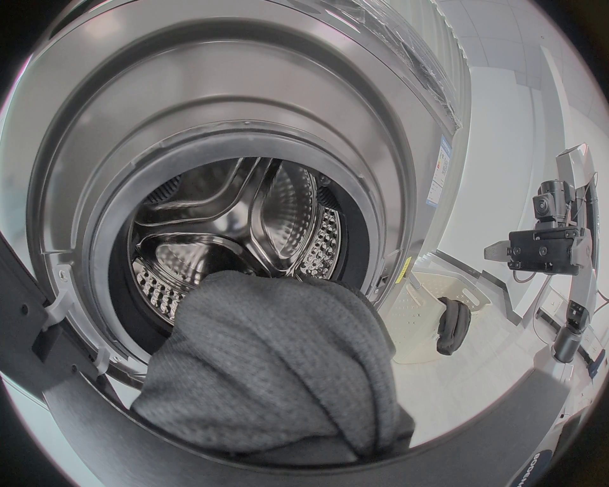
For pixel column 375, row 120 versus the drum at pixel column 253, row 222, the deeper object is the drum at pixel column 253, row 222.
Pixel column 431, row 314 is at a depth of 41.9 cm.
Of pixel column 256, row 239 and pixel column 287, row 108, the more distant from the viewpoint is pixel column 256, row 239.
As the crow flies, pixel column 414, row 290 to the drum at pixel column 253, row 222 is 58.3 cm.
